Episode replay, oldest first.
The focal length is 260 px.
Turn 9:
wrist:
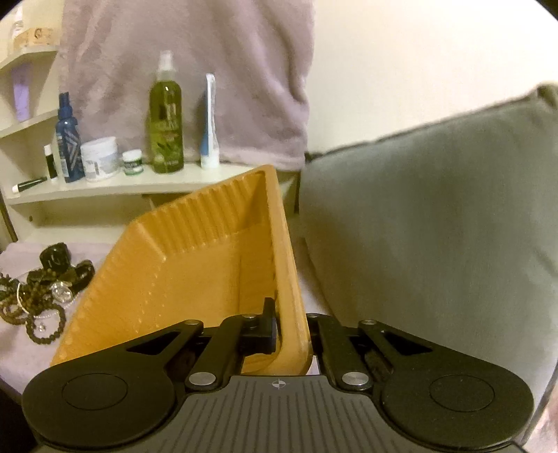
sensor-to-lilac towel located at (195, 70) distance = 30.2 centimeters
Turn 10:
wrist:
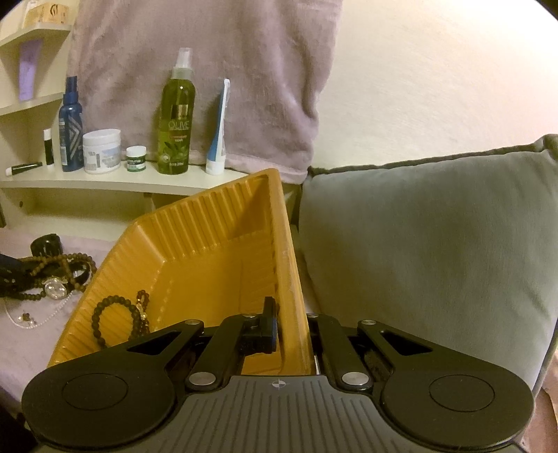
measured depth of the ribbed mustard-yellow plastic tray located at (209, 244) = 29.0 centimeters
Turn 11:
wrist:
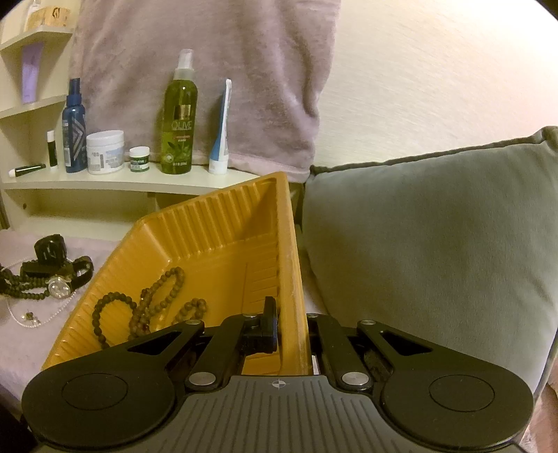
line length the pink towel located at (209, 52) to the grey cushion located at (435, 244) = 36.7 centimeters
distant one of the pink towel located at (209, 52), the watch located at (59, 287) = the pink towel
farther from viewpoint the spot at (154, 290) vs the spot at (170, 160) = the spot at (170, 160)
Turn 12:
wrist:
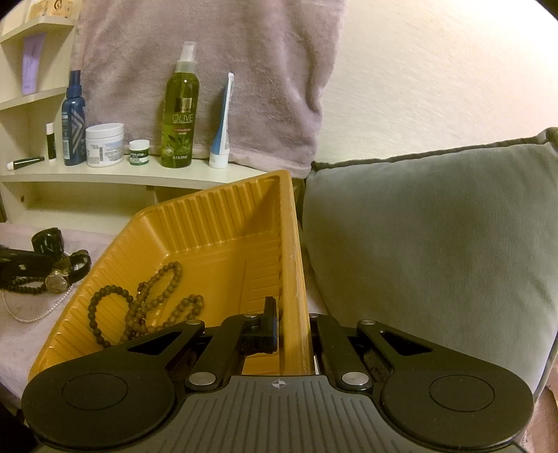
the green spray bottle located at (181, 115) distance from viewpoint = 30.1 centimeters
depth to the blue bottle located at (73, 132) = 27.5 centimeters
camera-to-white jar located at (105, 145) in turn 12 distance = 29.0 centimeters
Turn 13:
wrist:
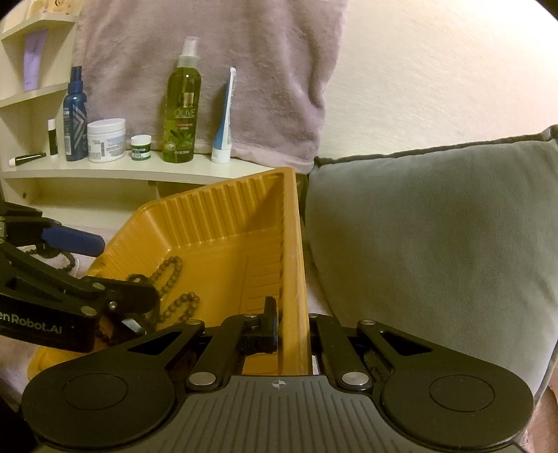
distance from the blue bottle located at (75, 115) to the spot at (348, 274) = 43.3 centimeters
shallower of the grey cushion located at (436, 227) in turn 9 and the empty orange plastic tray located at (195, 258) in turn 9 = the grey cushion
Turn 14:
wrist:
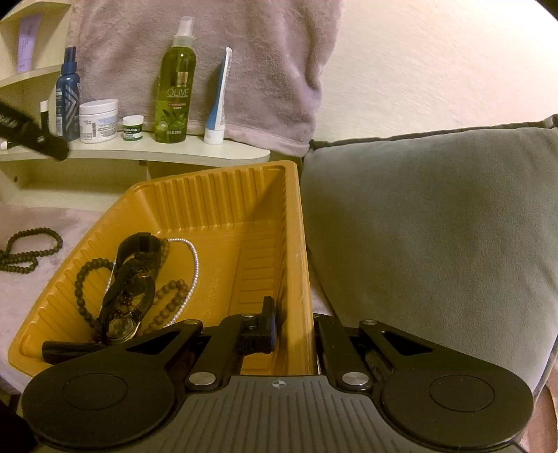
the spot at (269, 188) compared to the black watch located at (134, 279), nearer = the black watch located at (134, 279)
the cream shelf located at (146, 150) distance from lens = 28.9 centimeters
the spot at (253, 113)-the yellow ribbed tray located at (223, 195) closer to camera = the yellow ribbed tray located at (223, 195)
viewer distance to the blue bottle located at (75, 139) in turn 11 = 28.3 centimeters
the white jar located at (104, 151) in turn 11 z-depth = 29.6 centimeters
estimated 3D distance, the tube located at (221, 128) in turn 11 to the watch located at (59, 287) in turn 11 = 29.4 centimeters
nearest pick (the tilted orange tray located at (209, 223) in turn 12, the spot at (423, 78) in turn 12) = the tilted orange tray located at (209, 223) in turn 12
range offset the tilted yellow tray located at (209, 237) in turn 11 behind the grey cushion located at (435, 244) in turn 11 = 11.9 centimeters
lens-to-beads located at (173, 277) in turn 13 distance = 25.4 centimeters
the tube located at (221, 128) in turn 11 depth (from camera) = 32.5 centimeters
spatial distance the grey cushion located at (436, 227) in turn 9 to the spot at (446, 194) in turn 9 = 2.6 centimeters
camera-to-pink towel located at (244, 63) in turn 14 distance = 30.0 centimeters
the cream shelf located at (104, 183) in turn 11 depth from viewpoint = 29.8 centimeters
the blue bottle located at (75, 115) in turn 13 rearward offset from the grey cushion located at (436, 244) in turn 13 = 7.2 centimeters
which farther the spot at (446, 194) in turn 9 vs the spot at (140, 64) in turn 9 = the spot at (140, 64) in turn 9
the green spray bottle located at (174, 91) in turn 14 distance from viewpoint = 27.5 centimeters
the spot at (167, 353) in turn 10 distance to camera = 6.6 centimeters
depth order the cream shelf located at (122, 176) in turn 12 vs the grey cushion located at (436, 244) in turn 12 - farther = the cream shelf
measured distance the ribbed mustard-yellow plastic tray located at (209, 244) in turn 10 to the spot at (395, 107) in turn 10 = 39.9 centimeters
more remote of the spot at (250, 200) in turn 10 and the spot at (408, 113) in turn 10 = the spot at (408, 113) in turn 10
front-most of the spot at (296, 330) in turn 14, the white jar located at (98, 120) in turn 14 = the spot at (296, 330) in turn 14
